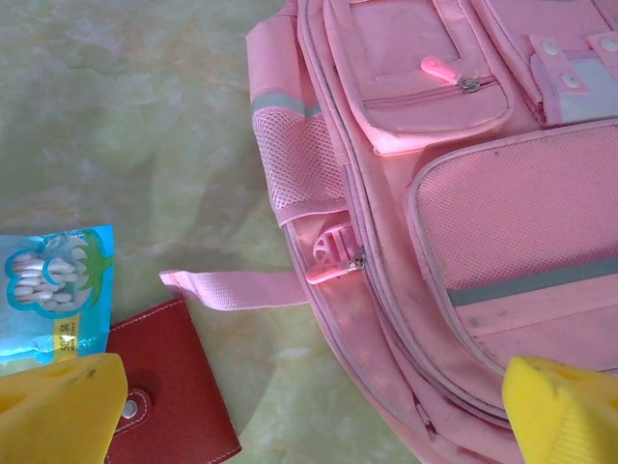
[request] Want to know: the student bag at (463, 193) or the blue snack packet at (53, 291), nearer the gripper tips?
[reply] The student bag.
[request] What left/right and up/down correction puts the red wallet at (169, 388) dead ahead of the jaws, in centimetres?
[reply] Left 9.0 centimetres, down 12.7 centimetres.
[request] I need the approach-axis distance from the fingertips to the red wallet at (169, 388). Report lengths in centimetres.
[reply] ~8.7 centimetres.
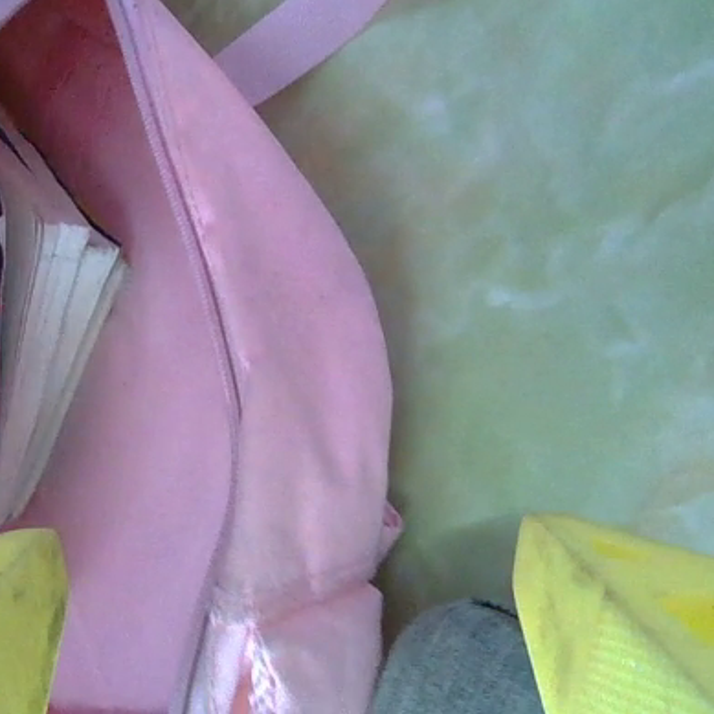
[request] Want to know: the student bag at (289, 386) or the book at (50, 322), nearer the gripper tips?
[reply] The student bag.
